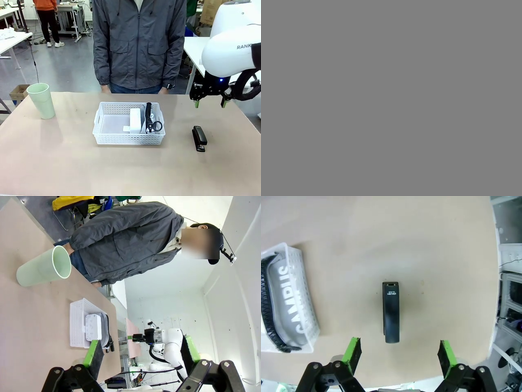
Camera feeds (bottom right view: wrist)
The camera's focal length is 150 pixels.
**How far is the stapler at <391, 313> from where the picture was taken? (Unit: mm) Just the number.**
263

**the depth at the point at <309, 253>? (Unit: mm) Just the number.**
278

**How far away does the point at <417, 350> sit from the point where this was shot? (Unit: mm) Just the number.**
324

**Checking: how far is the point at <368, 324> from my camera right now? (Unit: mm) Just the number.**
312

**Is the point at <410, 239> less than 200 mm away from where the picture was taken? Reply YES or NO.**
NO

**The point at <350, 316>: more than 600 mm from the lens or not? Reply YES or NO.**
NO

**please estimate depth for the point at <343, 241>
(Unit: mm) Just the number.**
271

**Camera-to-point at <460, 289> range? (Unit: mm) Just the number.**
285

